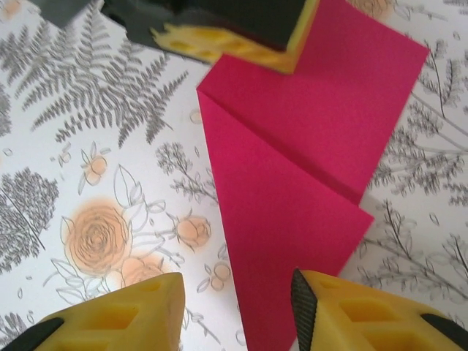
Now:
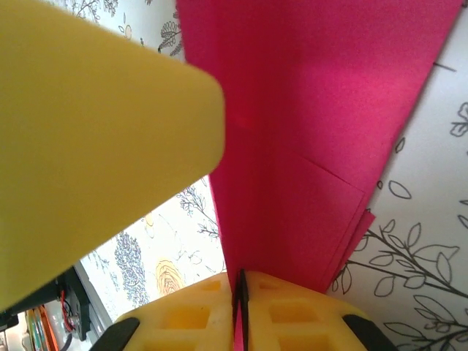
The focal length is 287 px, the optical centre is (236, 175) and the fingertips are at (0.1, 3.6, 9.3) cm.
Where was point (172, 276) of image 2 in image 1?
[108, 223]
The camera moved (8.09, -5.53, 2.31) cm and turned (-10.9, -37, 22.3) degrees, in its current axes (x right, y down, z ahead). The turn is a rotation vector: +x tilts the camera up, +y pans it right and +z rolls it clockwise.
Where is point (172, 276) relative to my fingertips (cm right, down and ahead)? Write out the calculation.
Same point in image 1: (108, 223)
Lens distortion: small
Corrected for the turn = (108, 223) rotated by (10.9, 37, -22.3) degrees = (314, 173)
Shift in x = 314 - 172 = 142 px
Pixels from centre = 314 - 236 = 78 px
Depth = (focal length * move right - pixels from centre * move ahead) / shift = (287 * 8.09 - 78 * 2.31) / 142 = (2321.83 - 180.18) / 142 = 2141.65 / 142 = 15.1 cm
Right of the camera = (x - centre x) * depth / focal length = (172 - 236) * 15.1 / 287 = -3.4 cm
Down from the camera = (y - centre y) * depth / focal length = (276 - 175) * 15.1 / 287 = 5.3 cm
From the fingertips = (right, down, depth) - fingertips = (-3.4, 5.3, 15.1) - (0.1, 3.6, 9.3) = (-3.5, 1.7, 5.8) cm
Between the fingers? no
